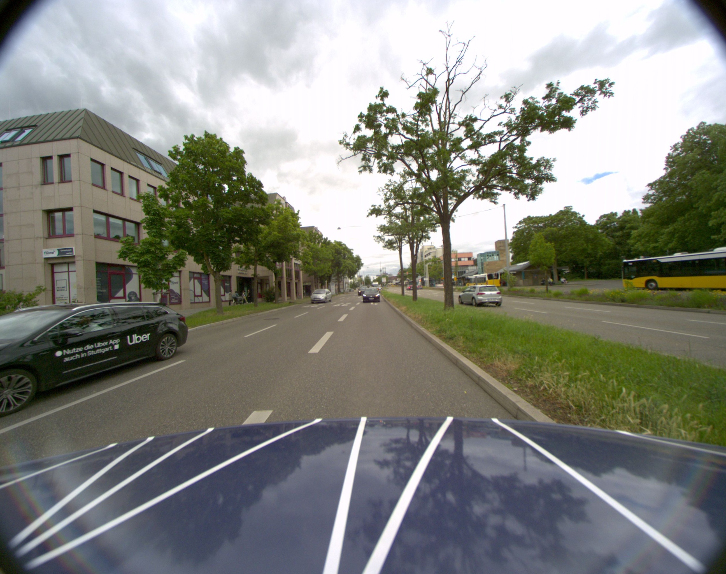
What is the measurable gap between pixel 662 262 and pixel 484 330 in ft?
84.9

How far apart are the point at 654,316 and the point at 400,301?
13.7 meters

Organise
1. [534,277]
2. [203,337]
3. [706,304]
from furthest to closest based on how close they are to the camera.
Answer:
1. [534,277]
2. [706,304]
3. [203,337]

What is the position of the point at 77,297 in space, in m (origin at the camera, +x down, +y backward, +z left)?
(0.50, -15.85, 17.82)

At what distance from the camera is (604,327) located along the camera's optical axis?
347 inches

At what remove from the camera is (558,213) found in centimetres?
4002

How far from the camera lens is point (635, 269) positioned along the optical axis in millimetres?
23539

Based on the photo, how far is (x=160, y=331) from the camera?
589 centimetres

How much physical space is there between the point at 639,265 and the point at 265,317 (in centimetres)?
3248

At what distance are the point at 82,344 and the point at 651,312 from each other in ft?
67.3

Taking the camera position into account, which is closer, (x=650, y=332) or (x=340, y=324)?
(x=650, y=332)

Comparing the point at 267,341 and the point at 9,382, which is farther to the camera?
the point at 267,341

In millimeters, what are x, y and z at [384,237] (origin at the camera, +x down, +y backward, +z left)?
(-4445, -21827, -1676)

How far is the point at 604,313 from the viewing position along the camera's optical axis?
12.4 metres

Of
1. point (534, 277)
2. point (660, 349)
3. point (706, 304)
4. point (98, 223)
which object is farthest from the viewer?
point (534, 277)

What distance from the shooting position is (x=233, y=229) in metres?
18.4

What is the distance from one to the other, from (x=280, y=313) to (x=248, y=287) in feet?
59.0

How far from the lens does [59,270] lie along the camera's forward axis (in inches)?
629

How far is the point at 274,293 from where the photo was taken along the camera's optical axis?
100ft

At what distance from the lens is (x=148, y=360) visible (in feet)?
18.3

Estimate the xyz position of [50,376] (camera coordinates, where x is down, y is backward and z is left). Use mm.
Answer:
(1315, -3894, 4799)

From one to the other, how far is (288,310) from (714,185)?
35263 mm
